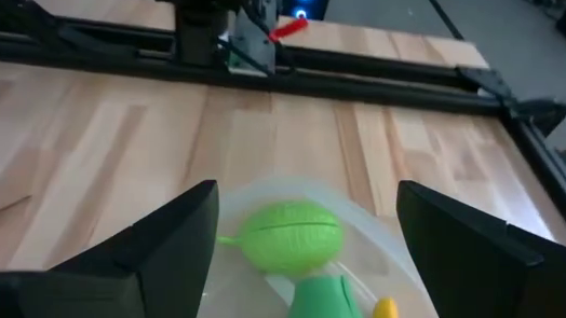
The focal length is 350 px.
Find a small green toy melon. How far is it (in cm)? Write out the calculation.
Pixel: (290, 239)
Edges: (244, 255), (338, 219)
Size in pixels = sqrt((338 - 244)**2 + (255 - 219)**2) = 101 px
Real size ~ 6.4 cm
Distance from the camera = focal length * real size / size in pixels = 350 * 6.4 / 101 = 22.2 cm
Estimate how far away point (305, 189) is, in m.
0.26
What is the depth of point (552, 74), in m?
2.24
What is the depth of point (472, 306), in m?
0.07
